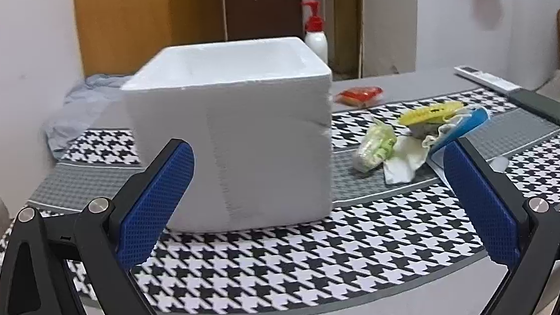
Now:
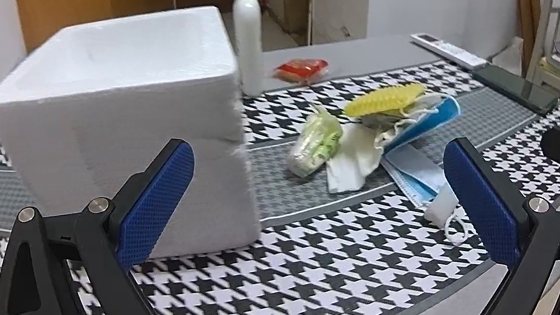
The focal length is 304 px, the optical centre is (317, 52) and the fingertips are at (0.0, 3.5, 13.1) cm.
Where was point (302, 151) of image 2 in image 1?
[365, 151]
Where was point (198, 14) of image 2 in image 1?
[285, 41]
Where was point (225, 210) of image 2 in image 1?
[308, 186]
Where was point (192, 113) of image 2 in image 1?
[299, 101]
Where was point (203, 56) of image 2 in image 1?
[304, 65]
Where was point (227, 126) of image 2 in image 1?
[321, 112]
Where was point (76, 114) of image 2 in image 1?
[211, 101]
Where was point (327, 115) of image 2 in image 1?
[384, 125]
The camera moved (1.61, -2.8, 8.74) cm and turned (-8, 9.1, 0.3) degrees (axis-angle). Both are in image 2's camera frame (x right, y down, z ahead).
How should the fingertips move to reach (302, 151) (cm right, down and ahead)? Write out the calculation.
Match in image 1: (365, 151)
Lens distortion: small
Corrected for the turn = (365, 151) rotated by (8, -9.1, -0.3) degrees = (316, 105)
Disparity in y = 105 − 151 = -46 px
Pixels from centre = 105 − 52 = 53 px
Depth = (focal length × move down − pixels from centre × move ahead) / disparity = (304 × (-2.8) − 53 × 8.74) / (-46) = (-851.2 − 463.22) / (-46) = -1314.42 / (-46) = 28.6 cm
Right of the camera ≈ -1.5 cm
Down from the camera ≈ 9.7 cm
From the fingertips = (right, down, depth) − fingertips = (-1.5, 9.7, 28.6) − (0.0, 3.5, 13.1) = (-1.5, 6.2, 15.5) cm
If I closed now, would that point be between the fingertips? no
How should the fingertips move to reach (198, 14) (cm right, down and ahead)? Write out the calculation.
Match in image 1: (285, 41)
Lens distortion: too large to triangulate
Depth ≈ 27.7 cm
Right of the camera ≈ -11.6 cm
Down from the camera ≈ -3.7 cm
From the fingertips = (right, down, depth) − fingertips = (-11.6, -3.7, 27.7) − (0.0, 3.5, 13.1) = (-11.6, -7.2, 14.6) cm
If I closed now, would that point be between the fingertips? no
